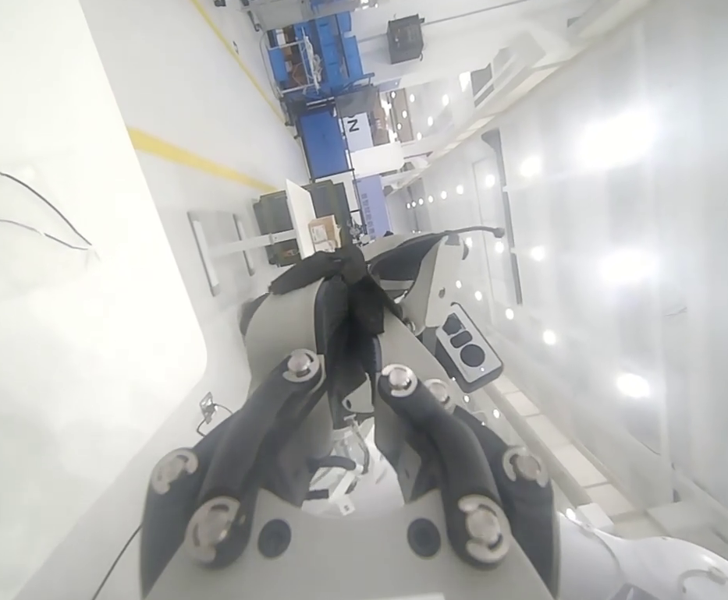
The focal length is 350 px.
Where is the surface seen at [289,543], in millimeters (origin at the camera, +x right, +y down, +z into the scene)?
(-13, 43, 63)

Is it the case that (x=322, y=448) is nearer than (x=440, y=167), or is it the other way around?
(x=322, y=448)

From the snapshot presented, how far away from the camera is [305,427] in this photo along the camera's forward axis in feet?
0.284

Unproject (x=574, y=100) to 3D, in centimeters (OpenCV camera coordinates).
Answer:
(299.8, -285.8, 494.1)

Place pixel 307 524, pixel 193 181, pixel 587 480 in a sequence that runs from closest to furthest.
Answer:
pixel 307 524 → pixel 193 181 → pixel 587 480

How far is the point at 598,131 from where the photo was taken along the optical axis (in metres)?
4.695

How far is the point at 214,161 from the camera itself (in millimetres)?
2506

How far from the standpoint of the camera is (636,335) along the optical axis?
4770mm

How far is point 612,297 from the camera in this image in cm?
497.5

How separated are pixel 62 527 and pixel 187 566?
32.0 cm

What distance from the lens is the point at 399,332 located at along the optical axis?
111mm

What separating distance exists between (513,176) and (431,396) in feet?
23.058

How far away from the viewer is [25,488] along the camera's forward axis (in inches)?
9.85

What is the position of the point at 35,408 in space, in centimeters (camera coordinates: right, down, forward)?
(-25.5, 8.4, 26.9)

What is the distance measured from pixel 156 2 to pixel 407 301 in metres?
3.007

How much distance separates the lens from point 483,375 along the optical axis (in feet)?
0.847

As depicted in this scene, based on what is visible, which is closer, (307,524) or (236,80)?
(307,524)

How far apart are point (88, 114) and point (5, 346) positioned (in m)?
0.289

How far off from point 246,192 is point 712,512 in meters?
6.558

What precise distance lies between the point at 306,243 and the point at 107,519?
58.72 inches

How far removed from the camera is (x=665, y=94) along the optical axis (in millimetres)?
3942

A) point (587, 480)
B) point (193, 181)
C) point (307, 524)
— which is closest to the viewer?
point (307, 524)

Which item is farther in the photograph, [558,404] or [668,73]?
[558,404]
